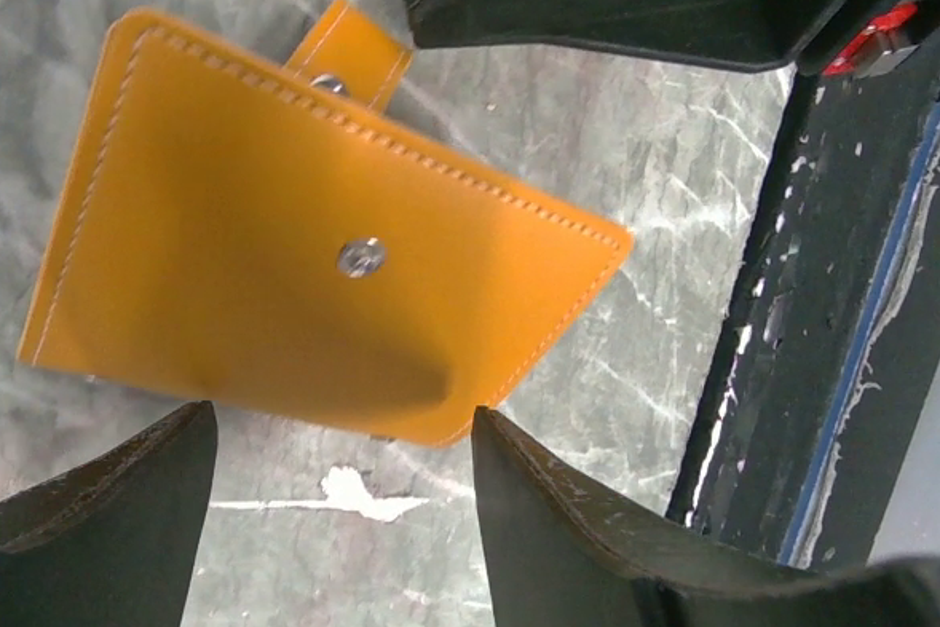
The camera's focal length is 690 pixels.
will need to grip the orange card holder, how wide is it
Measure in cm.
10.4 cm
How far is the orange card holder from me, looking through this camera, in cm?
12.9 cm
